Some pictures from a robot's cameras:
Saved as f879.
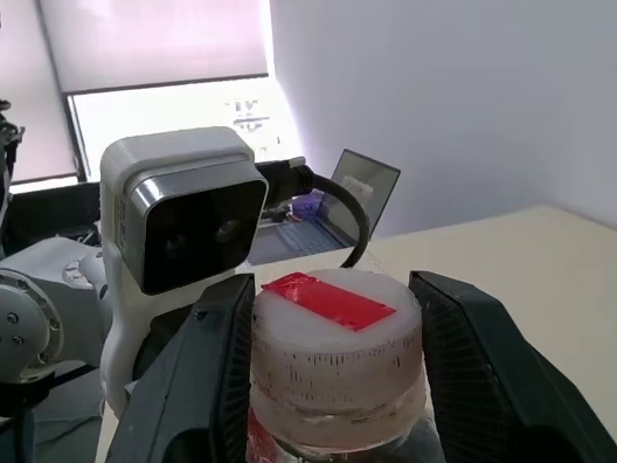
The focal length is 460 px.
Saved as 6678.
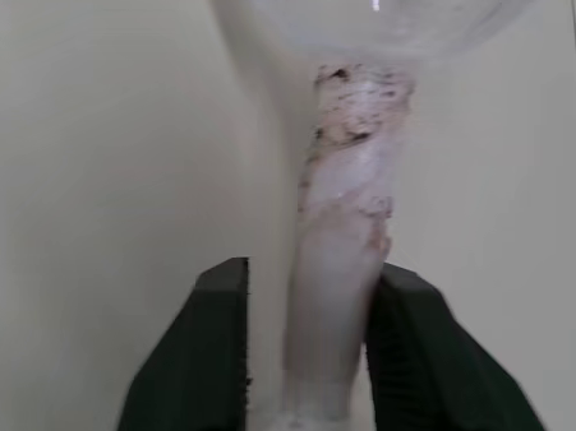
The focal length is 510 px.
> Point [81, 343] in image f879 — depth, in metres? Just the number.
0.21
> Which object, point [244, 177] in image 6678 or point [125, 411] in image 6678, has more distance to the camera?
point [244, 177] in image 6678
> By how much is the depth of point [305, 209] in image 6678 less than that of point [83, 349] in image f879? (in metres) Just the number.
0.13
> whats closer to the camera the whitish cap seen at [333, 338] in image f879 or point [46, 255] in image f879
whitish cap seen at [333, 338] in image f879
